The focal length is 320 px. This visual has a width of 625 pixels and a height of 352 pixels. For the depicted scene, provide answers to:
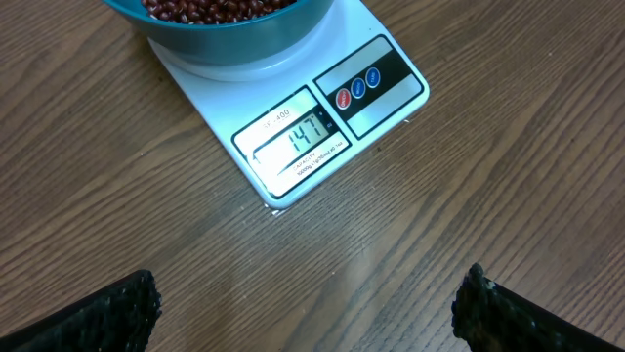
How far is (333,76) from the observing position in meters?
0.23

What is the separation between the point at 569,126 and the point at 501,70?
7.0 centimetres

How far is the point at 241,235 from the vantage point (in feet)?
0.74

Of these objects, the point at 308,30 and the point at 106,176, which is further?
the point at 106,176

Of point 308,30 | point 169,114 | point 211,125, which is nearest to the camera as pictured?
point 308,30

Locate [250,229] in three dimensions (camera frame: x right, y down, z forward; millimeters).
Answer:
(-45, 38, 228)

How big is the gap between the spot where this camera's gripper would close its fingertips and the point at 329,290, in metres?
0.13

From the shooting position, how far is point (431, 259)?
0.23 m

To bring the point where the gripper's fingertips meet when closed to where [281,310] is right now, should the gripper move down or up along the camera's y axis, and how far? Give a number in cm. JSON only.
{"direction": "down", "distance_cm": 5.8}

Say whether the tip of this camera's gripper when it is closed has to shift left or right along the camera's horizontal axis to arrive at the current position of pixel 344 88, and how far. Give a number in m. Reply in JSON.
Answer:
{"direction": "right", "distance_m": 0.023}

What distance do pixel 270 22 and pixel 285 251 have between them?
0.15 m

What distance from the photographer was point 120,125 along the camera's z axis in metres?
0.24

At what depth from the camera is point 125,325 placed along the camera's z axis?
3.19 inches

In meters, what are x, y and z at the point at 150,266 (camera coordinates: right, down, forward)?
(-0.114, 0.062, 0.220)

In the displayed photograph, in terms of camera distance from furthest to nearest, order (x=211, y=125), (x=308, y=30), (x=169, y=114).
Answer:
(x=169, y=114) > (x=211, y=125) > (x=308, y=30)

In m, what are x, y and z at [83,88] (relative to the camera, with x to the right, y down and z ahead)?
(-0.181, -0.070, 0.247)

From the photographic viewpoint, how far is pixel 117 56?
0.25 m

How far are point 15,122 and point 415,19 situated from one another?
331 millimetres

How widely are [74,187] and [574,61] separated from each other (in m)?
0.41

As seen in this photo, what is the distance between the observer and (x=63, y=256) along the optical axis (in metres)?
0.22

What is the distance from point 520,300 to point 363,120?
173 mm

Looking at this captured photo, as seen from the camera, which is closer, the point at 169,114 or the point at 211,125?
the point at 211,125

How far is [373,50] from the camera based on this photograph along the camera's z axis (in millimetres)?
240

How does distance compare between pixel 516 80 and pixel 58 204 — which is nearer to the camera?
pixel 58 204

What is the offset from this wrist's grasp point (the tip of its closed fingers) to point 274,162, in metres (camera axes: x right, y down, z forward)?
(-0.026, -0.044, 0.127)

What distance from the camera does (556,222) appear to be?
23.7 centimetres

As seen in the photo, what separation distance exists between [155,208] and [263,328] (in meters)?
0.11
